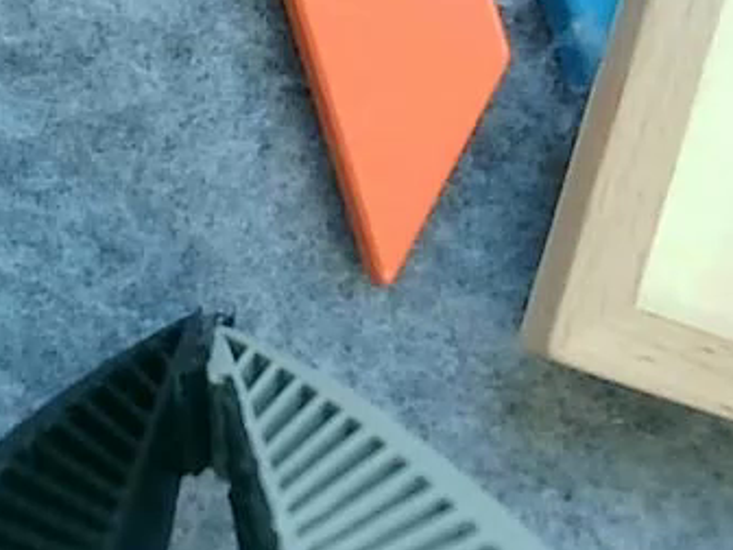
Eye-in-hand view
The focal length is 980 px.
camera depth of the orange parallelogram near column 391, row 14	125mm
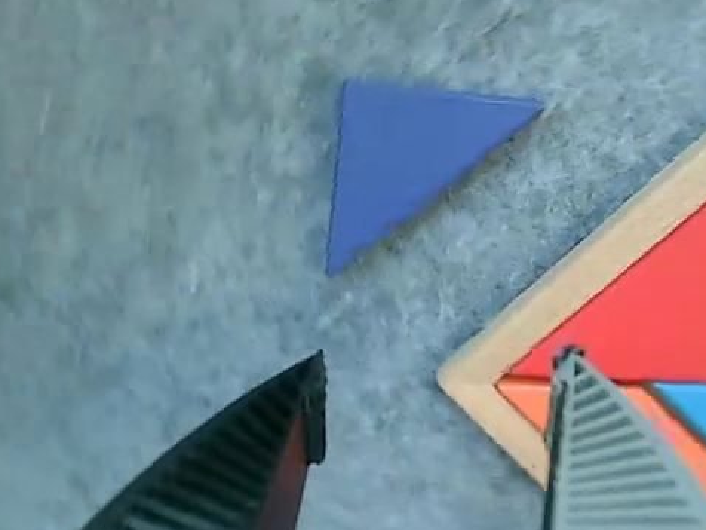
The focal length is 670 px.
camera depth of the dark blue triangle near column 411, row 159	155mm
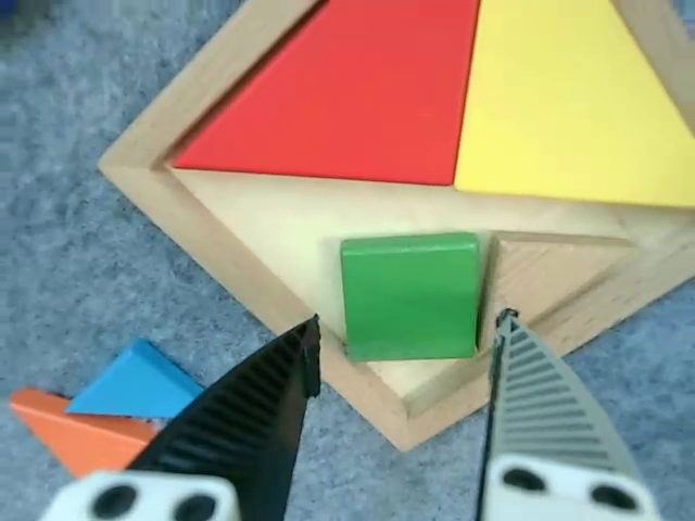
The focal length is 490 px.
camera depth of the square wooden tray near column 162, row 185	122mm
